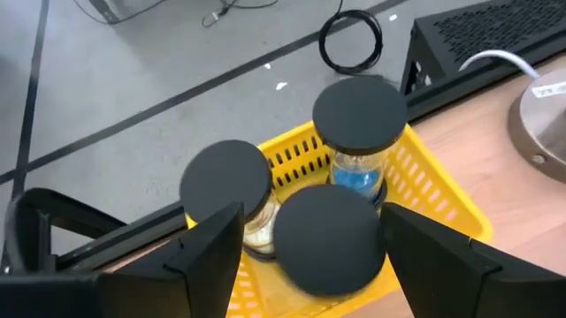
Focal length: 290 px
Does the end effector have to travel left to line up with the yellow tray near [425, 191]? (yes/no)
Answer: No
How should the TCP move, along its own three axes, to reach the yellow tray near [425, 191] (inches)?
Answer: 3.0 inches right, 0.9 inches down and 2.5 inches forward
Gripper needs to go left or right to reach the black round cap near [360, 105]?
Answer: Right
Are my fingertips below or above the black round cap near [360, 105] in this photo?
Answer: Below
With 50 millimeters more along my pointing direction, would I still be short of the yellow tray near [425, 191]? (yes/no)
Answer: Yes
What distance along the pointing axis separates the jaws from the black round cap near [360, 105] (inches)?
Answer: Approx. 1.7 inches
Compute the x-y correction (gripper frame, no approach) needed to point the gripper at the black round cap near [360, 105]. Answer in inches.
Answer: 1.0 inches right and 1.3 inches up
